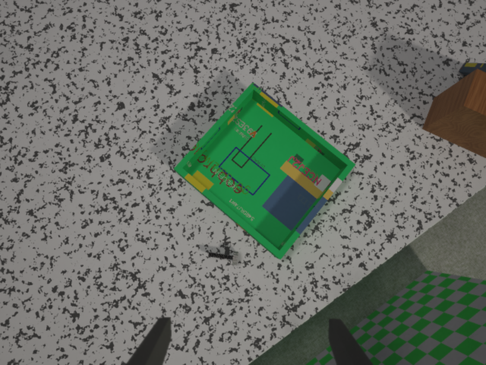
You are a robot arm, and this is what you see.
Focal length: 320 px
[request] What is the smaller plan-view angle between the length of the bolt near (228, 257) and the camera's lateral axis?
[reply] 8°
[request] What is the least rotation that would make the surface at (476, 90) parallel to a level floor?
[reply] 0°
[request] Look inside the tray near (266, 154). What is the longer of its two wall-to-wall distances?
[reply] 132 mm
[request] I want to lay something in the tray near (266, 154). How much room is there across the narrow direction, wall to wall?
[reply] 117 mm
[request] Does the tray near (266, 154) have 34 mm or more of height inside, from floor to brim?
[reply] no
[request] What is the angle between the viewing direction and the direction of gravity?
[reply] 10°
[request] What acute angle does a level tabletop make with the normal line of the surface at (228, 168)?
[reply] 90°
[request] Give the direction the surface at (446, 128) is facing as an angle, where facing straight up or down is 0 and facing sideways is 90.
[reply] 90°
